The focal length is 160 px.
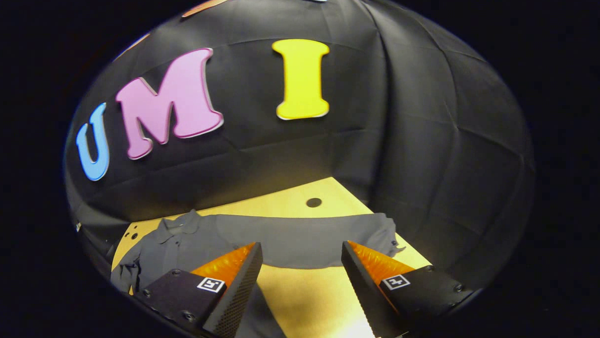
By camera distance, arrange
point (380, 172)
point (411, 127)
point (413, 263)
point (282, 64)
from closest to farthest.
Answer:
1. point (413, 263)
2. point (282, 64)
3. point (411, 127)
4. point (380, 172)

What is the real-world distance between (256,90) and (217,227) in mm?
506

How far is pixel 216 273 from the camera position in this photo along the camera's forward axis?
0.076 meters

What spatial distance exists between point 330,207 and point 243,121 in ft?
1.391

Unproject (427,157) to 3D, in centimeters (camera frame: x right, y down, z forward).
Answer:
(48.4, -5.7, 46.0)

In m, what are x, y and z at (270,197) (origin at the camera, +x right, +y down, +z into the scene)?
(-0.120, 0.129, 0.624)

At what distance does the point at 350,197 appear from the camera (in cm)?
55.8

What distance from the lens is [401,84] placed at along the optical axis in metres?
0.434

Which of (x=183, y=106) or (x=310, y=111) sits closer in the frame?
(x=183, y=106)

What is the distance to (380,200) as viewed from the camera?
655 millimetres

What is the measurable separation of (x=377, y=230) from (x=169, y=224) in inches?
29.44

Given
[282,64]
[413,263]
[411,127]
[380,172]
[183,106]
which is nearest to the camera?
[413,263]

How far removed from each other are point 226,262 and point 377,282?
0.360ft

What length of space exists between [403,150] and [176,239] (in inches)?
36.66

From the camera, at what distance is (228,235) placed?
41.3 cm

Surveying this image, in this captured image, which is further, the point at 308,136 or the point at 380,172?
the point at 380,172

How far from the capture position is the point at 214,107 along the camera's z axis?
37.7 centimetres

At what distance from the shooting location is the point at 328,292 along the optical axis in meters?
0.229

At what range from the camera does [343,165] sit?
26.75 inches

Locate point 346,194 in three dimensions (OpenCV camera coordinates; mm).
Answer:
(175, 110, 578)

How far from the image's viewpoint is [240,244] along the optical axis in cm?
37.8

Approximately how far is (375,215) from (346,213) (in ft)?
0.375

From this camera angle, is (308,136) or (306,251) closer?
(306,251)
